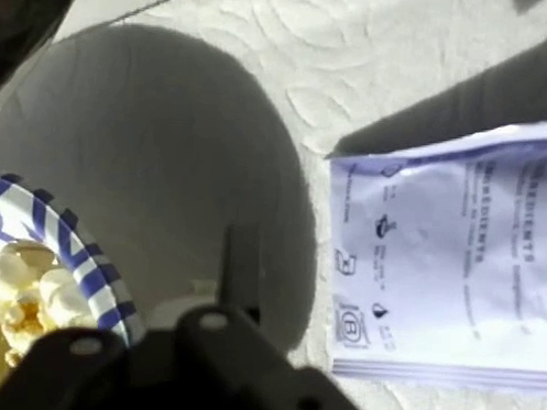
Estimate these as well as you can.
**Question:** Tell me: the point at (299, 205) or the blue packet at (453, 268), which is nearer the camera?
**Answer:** blue packet at (453, 268)

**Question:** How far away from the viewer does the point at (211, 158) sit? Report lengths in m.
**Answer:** 0.258

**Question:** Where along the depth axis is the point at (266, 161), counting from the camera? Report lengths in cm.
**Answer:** 24.8

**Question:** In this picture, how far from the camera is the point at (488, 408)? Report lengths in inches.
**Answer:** 8.3

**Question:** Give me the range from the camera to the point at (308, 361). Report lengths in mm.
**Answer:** 237

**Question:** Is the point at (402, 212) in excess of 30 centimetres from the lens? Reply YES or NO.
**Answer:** NO

